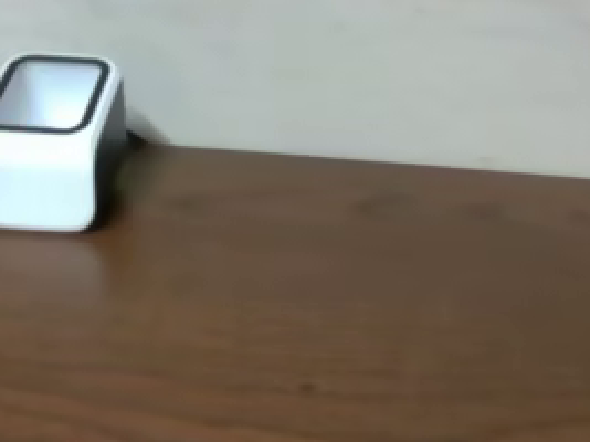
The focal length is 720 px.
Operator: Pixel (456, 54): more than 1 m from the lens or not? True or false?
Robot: False
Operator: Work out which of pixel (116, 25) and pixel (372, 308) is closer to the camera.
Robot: pixel (372, 308)
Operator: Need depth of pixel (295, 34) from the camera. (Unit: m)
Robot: 0.566
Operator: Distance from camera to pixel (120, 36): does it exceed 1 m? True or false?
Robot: False
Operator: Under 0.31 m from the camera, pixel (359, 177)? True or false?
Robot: False
